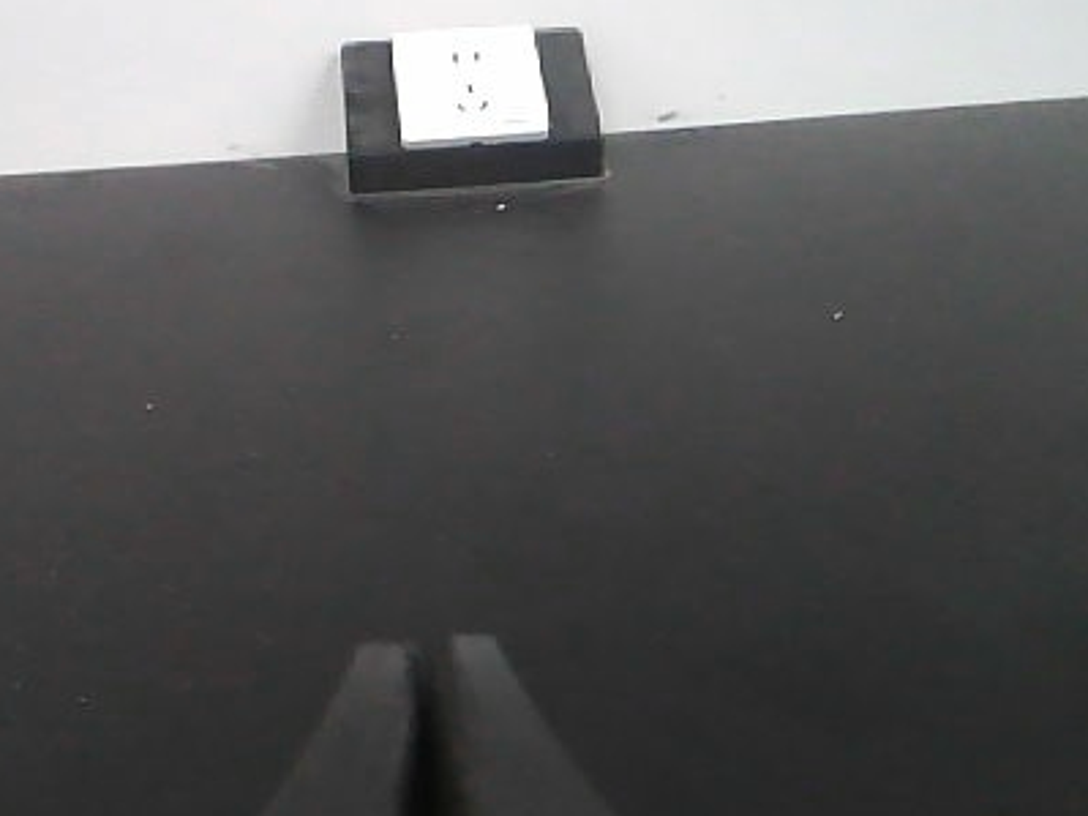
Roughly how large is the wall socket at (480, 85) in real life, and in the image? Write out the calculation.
True size ≈ 8.5 cm
Edges: (397, 91), (543, 81)
Size in the image = √((543 - 397)² + (91 - 81)²) = 146 px
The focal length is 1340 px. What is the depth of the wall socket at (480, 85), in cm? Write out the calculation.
Depth = focal length · true size / size in the image = 1340 · 8.5 / 146 = 78.0 cm
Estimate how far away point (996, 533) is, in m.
0.417
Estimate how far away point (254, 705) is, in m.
0.363
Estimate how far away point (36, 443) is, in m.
0.509
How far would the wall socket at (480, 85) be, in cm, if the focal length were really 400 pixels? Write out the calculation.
Depth = focal length · true size / size in the image = 400 · 8.5 / 146 = 23.3 cm
